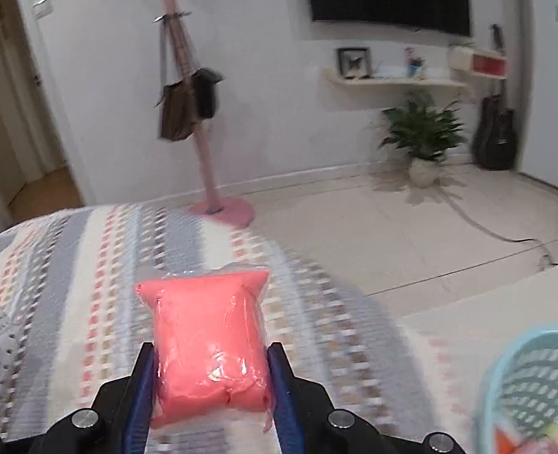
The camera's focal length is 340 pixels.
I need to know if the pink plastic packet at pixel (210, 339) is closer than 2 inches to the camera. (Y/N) N
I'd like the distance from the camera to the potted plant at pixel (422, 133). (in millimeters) about 1685 millimeters
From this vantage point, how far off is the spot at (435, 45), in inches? about 67.3 inches
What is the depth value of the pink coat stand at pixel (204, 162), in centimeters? about 156.0 centimeters
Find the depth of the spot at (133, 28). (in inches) about 52.0 inches
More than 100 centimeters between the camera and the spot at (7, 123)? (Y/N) Y
